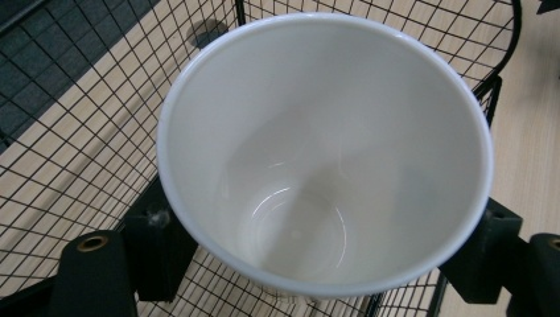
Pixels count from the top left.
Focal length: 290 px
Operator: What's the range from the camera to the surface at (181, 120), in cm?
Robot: Its depth is about 5.8 cm.
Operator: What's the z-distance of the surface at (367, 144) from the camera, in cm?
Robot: Maybe 8.9 cm.
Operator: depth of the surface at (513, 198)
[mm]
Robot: 255 mm from the camera.
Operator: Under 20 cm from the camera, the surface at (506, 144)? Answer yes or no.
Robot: No
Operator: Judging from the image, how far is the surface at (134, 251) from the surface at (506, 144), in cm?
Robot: Close to 33.5 cm.
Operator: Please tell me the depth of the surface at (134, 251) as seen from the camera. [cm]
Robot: Roughly 6.8 cm.
